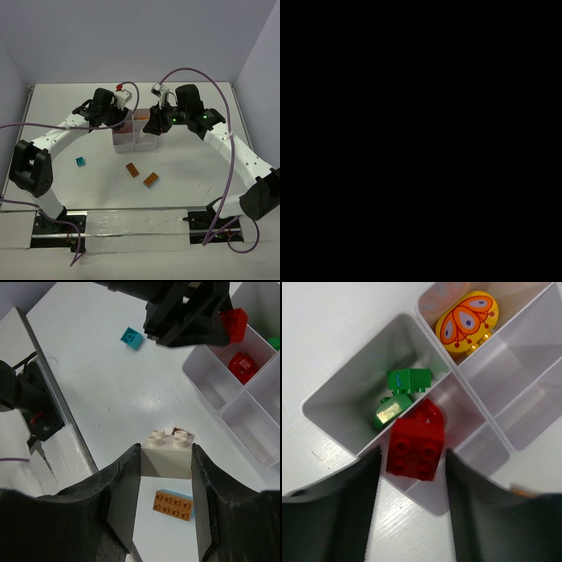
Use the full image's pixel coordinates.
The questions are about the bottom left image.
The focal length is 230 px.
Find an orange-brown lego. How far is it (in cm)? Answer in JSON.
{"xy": [173, 504], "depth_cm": 36.6}
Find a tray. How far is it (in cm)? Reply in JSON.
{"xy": [263, 457], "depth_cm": 35.3}
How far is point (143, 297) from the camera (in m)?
0.185
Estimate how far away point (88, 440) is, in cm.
47.7
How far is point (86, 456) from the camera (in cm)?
47.0
